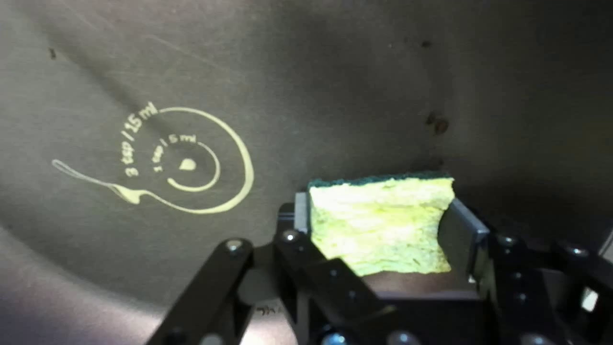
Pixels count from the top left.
What's the distance between the yellow sponge @ (379, 229) and point (461, 170), in centimeters?
Answer:
Around 4.6 cm.
Please estimate how far the black frying pan @ (311, 96) lies from point (502, 238). (in centimeters)
Answer:
Around 8.8 cm.
What is the distance between the camera and the yellow sponge @ (379, 229), in centimeters?
Answer:
Around 15.6 cm.
Give me the range from the camera to the black frying pan @ (311, 96). (in centimeters)
Answer:
Around 14.2 cm.
how far point (310, 81) from point (517, 21)
(in centimeters)
Answer:
Around 7.6 cm.
Report the depth value at point (517, 21). (in centimeters)
Answer:
Around 12.4 cm.
In this picture, how far from the camera is point (348, 204), in centimeters?
Answer:
Around 15.1 cm.
Let me know the depth of point (310, 81). (in centimeters)
Answer:
Around 13.9 cm.
